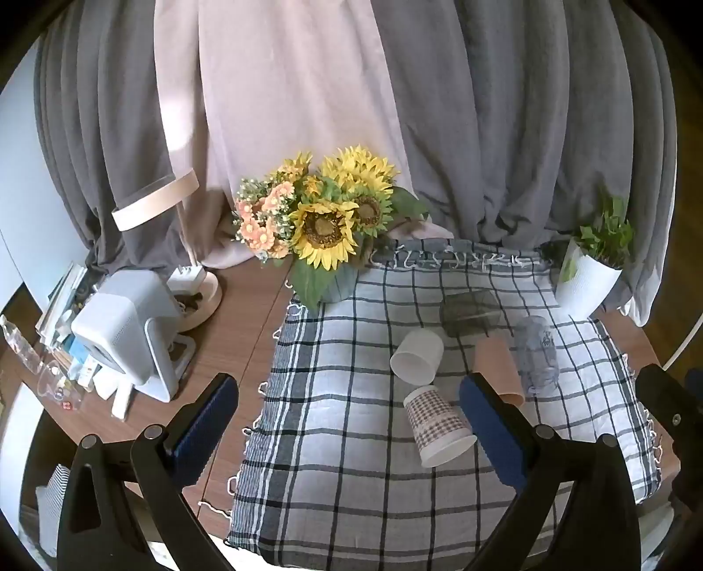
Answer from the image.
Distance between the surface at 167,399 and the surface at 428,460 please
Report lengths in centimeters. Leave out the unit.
41.1
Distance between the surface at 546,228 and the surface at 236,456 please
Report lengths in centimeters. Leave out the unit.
82.7
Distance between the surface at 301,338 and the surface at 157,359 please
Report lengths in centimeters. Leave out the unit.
24.9
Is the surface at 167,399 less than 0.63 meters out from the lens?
Yes.
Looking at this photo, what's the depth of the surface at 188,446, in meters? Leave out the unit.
0.063
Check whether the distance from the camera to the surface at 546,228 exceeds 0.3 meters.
Yes.
